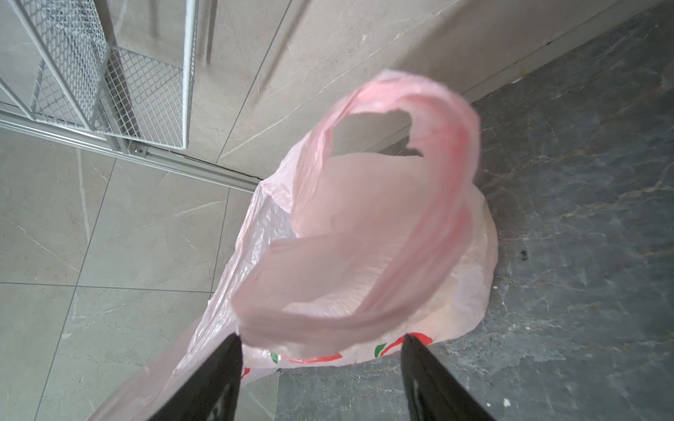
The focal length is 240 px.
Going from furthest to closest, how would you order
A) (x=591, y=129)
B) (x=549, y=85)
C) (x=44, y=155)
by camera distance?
(x=44, y=155), (x=549, y=85), (x=591, y=129)

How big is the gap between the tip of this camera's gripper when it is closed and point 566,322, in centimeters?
21.8

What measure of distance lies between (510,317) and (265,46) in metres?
0.372

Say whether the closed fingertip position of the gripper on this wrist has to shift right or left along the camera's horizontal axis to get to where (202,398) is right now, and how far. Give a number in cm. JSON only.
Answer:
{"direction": "left", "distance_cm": 3.2}

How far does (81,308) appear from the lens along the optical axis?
1.552 feet

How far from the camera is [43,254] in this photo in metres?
0.458

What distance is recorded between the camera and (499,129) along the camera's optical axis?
255mm

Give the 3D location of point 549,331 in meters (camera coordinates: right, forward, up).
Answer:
(0.187, 0.194, -0.093)

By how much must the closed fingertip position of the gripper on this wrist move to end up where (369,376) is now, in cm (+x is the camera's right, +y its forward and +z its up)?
(6.9, 24.6, -17.4)

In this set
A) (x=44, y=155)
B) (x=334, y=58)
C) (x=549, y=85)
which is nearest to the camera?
(x=549, y=85)

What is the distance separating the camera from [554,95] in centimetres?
21.9

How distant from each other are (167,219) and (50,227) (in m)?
0.198

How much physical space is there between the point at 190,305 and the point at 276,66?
544 millimetres

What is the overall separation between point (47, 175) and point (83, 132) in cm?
10.6

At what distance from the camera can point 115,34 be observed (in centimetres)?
28.2

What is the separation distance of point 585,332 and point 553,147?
0.144 m

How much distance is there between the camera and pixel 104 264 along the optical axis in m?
0.501

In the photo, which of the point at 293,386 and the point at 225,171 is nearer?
the point at 293,386

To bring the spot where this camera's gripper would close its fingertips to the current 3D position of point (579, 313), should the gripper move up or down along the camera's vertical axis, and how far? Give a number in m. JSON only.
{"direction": "down", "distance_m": 0.024}

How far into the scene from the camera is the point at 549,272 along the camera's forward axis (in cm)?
20.0

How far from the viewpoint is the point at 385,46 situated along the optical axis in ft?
0.874

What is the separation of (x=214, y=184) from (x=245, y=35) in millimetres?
444

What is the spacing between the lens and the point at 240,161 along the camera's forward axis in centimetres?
59.4

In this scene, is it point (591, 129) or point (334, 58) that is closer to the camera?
point (591, 129)

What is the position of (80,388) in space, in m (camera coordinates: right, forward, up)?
(-0.467, 0.454, -0.323)

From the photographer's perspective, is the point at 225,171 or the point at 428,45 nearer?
the point at 428,45

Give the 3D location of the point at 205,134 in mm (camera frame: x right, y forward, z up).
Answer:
(-240, 485, 147)
